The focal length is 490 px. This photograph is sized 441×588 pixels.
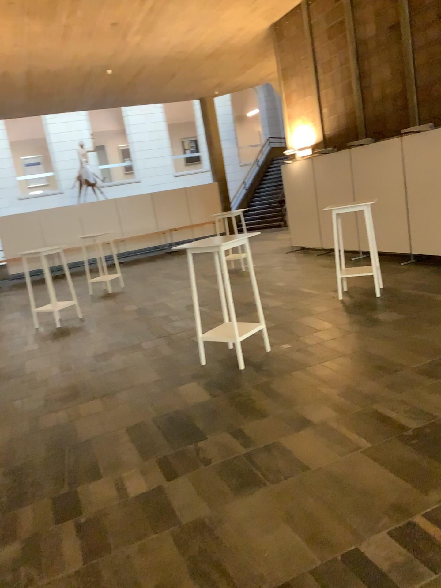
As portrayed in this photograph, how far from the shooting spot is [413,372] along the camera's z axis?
3736 mm

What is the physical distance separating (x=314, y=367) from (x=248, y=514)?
1896 millimetres

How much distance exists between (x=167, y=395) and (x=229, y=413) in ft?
2.39

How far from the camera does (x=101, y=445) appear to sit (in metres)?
3.42

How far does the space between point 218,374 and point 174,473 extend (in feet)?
5.01

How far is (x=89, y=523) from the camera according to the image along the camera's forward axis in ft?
8.51

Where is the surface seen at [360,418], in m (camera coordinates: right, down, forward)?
(0.92, 0.85, 3.19)

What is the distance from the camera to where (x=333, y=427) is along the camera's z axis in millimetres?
3143

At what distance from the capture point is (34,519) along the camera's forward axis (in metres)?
2.73

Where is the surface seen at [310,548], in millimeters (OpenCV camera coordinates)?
(399, 1149, 2150)

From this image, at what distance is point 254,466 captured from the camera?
112 inches

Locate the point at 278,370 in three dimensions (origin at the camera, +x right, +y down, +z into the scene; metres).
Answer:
(0.51, 0.71, 4.24)

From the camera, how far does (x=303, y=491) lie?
2.55 metres

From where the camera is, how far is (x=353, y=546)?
6.97 feet

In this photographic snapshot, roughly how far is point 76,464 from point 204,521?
1173mm

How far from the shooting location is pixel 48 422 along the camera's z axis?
3949 millimetres

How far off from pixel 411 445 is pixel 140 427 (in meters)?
1.87
